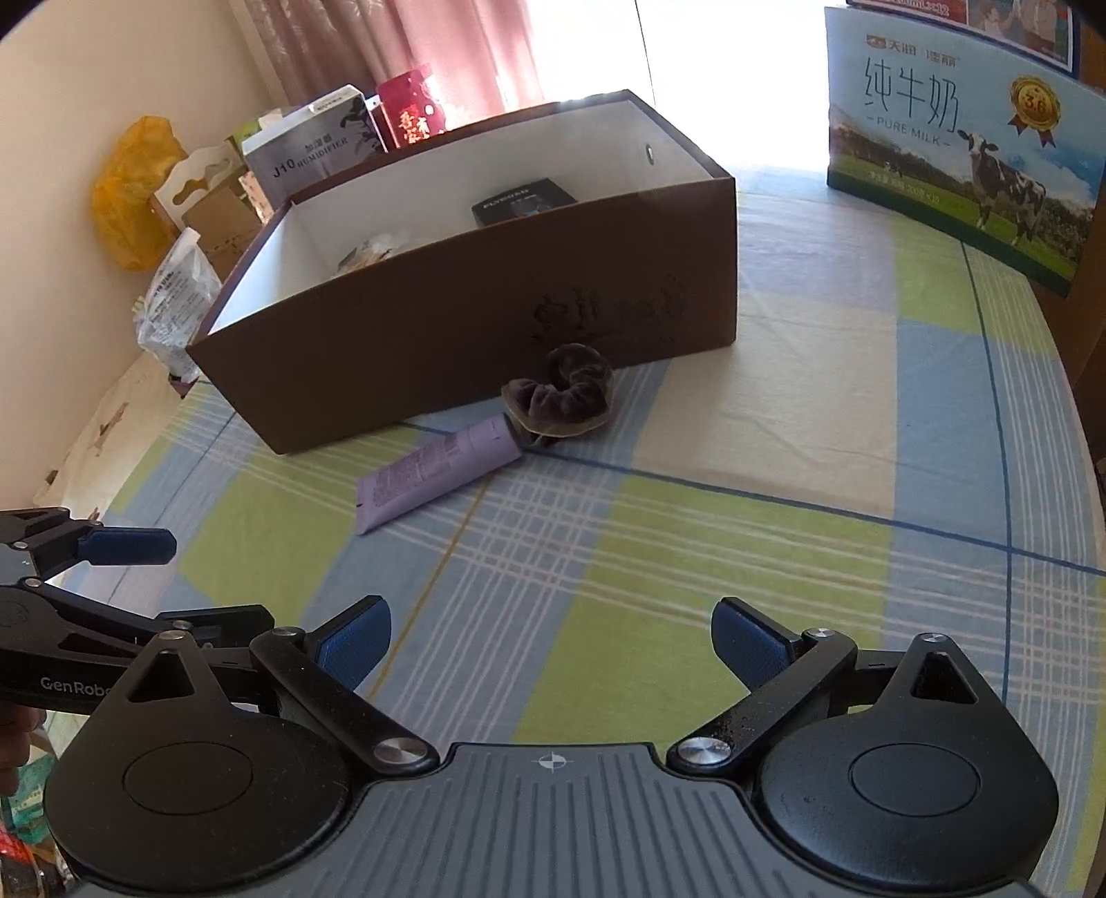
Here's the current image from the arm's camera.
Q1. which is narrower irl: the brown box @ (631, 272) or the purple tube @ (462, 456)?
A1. purple tube

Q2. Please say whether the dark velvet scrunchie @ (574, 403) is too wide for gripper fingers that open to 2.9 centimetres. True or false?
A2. true

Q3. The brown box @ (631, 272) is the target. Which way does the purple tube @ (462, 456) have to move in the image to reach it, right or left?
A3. right

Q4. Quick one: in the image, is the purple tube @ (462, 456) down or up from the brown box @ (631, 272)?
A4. down

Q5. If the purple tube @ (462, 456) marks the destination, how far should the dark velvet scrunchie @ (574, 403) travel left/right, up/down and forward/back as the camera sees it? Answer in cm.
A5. 6.1 to the left / 2.7 down / 1.7 forward

